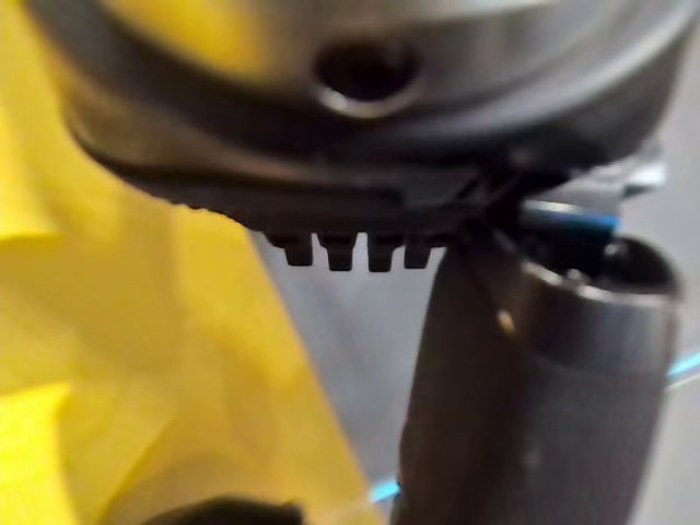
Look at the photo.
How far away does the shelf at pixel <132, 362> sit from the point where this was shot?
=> 5.2 inches
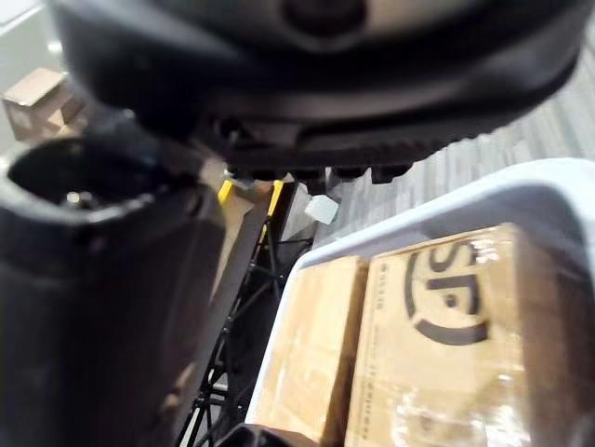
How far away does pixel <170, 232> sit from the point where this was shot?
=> 2.1 inches
